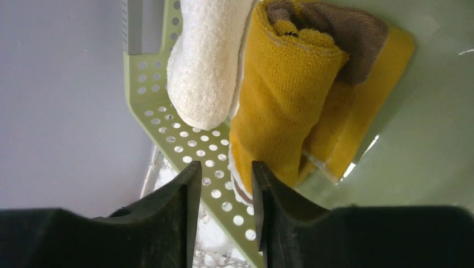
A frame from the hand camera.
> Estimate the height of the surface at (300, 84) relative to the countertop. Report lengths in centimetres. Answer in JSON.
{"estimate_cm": 6.6}
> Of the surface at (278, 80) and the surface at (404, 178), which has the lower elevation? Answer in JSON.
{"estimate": "surface at (404, 178)"}
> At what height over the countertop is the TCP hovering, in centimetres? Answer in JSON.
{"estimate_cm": 9.0}
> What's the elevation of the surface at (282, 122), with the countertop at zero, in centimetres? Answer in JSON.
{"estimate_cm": 6.7}
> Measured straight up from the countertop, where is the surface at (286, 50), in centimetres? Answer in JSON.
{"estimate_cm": 6.9}
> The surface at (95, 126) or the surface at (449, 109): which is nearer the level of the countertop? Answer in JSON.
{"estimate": "surface at (449, 109)"}
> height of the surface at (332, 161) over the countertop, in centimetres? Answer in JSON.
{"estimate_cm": 2.0}
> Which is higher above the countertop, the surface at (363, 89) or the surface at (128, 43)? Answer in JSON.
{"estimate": "surface at (128, 43)"}
